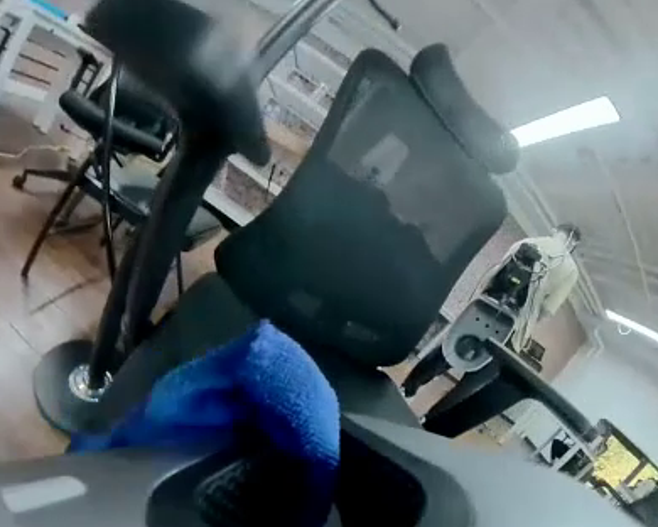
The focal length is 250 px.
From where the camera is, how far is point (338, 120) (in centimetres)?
44.5

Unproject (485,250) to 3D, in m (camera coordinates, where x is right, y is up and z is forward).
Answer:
(2.128, 0.204, 3.207)

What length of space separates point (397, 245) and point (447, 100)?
1.209 feet

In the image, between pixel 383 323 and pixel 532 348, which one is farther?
pixel 532 348

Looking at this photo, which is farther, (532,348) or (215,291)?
(532,348)

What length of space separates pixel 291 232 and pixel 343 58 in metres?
3.187

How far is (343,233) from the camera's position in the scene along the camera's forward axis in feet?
1.528

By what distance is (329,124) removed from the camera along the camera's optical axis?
0.440 metres

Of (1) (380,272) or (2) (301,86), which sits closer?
(1) (380,272)

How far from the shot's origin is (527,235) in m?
3.206

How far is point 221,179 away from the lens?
273.8 centimetres

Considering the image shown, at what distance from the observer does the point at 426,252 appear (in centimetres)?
53.5

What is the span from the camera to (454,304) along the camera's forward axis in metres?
3.343

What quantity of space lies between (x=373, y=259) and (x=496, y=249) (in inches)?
139.47

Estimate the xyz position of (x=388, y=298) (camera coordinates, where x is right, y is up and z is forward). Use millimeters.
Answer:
(125, -71, 518)

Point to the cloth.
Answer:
(265,387)

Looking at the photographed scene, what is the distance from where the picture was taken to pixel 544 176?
2.661 m

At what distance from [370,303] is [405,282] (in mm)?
89
